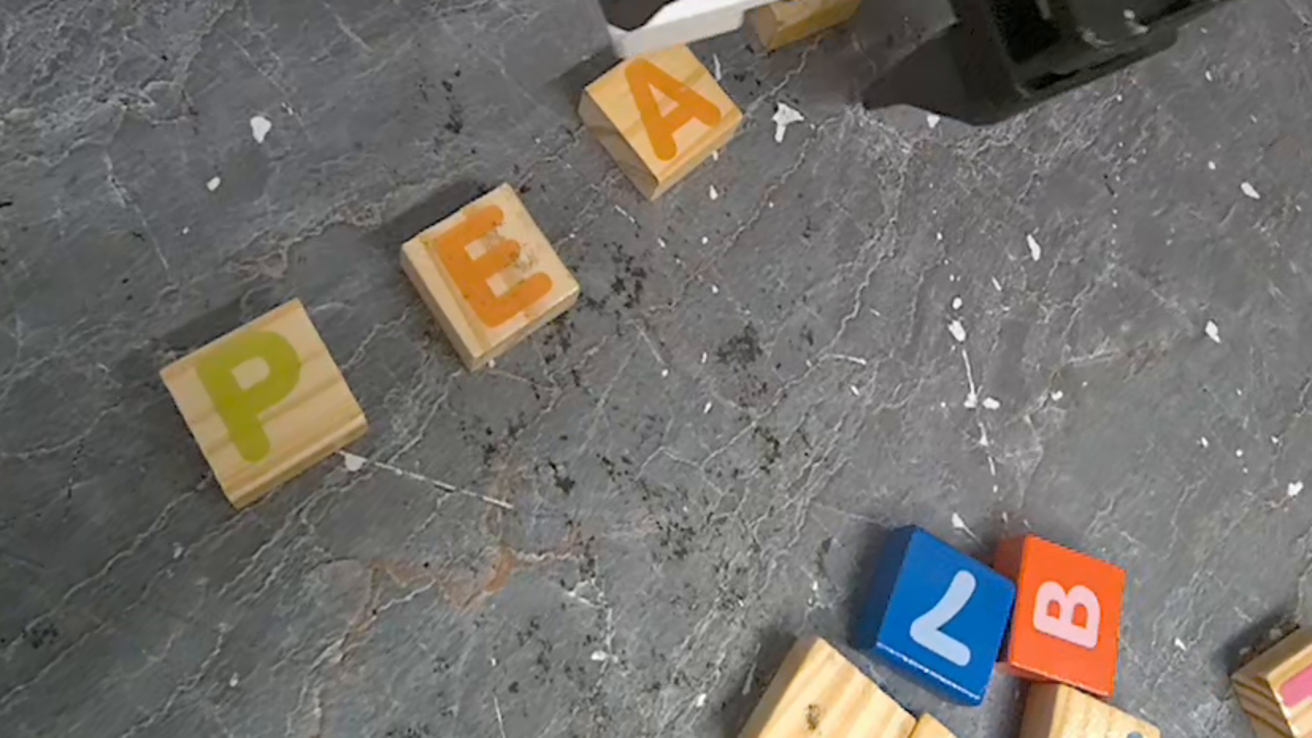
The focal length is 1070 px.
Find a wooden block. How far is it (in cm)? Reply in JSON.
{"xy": [267, 402], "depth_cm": 22.0}
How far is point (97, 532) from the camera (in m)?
0.22
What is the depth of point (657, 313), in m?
0.27
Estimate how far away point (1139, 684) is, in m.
0.28
